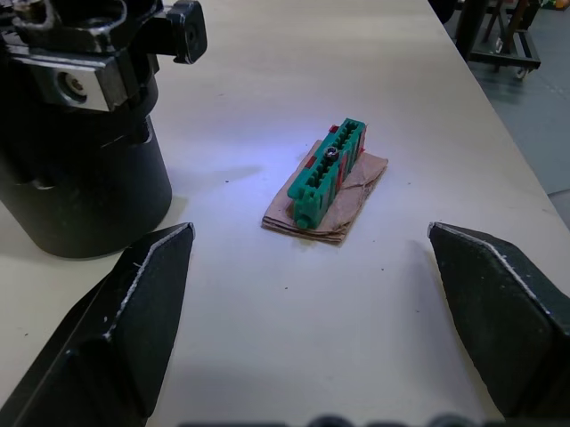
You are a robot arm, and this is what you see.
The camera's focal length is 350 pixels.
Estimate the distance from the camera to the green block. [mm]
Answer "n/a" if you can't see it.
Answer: 111mm
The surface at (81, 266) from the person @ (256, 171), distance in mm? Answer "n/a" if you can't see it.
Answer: n/a
